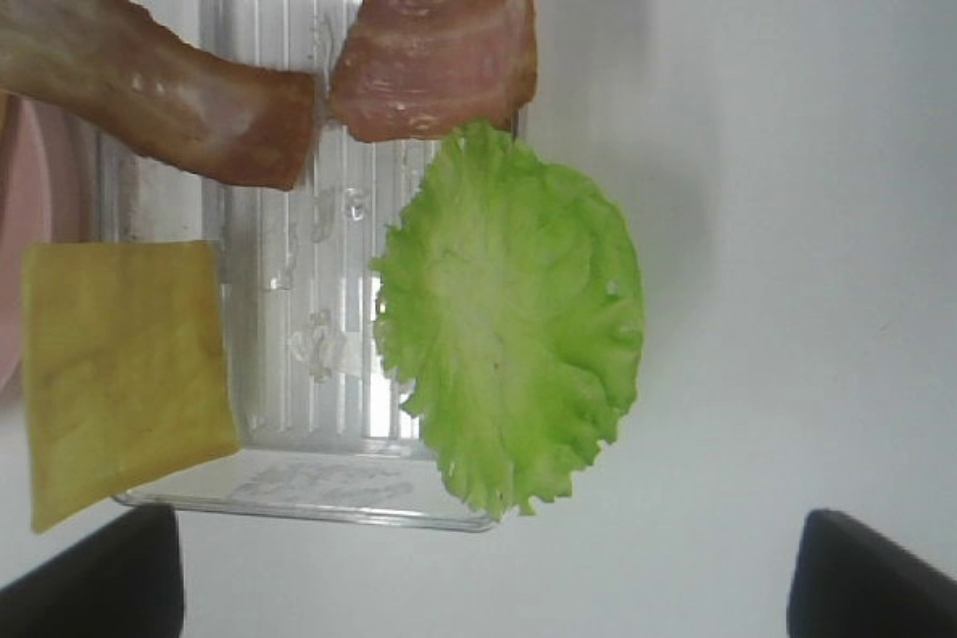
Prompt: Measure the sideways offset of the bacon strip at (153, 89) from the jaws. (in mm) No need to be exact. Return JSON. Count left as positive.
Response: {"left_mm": 105}

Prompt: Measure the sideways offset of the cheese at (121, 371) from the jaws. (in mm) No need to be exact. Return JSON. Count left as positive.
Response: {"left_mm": 112}

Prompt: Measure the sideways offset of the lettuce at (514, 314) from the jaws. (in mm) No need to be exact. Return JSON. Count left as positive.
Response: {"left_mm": -9}

